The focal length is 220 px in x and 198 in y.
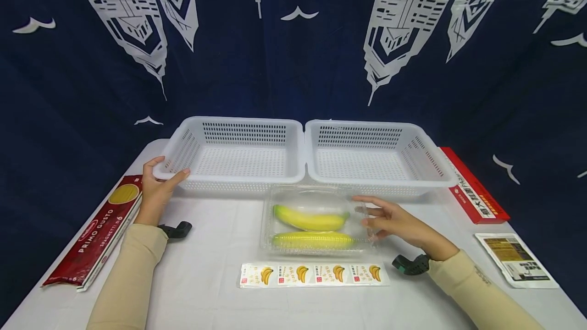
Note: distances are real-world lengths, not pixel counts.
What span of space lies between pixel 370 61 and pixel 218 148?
501mm

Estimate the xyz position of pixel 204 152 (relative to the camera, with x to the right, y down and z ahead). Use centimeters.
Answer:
(-25.7, -4.5, 67.7)

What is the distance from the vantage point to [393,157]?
0.690m

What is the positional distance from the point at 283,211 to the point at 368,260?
8.38 inches

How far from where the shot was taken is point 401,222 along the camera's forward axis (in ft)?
1.273

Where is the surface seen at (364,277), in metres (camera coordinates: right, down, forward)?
(0.149, 0.242, 0.426)

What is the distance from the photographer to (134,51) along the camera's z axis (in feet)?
1.695

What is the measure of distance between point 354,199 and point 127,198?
53.1cm

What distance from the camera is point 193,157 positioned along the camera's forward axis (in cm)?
64.5

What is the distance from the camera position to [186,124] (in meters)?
0.622

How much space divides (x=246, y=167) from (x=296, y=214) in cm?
23.1

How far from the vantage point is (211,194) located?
0.562 m

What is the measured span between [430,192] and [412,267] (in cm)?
28.1

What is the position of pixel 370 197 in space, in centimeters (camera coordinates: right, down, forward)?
(16.9, 7.2, 44.4)

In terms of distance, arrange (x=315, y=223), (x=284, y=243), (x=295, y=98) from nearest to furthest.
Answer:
1. (x=284, y=243)
2. (x=315, y=223)
3. (x=295, y=98)

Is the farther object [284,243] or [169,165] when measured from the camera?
[169,165]

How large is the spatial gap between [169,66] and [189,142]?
0.218m

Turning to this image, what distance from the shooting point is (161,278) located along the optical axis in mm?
416

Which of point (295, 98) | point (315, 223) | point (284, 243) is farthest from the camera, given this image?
point (295, 98)

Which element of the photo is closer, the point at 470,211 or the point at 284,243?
the point at 284,243

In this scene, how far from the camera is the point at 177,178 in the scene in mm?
462

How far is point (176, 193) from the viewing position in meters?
0.554
